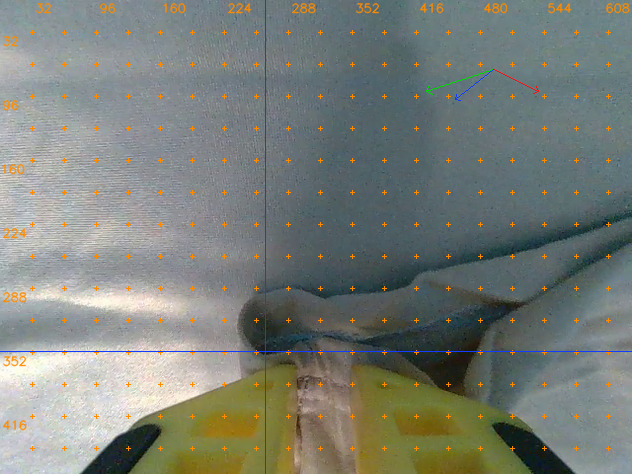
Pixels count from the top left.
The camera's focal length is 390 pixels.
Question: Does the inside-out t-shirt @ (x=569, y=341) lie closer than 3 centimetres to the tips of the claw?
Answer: no

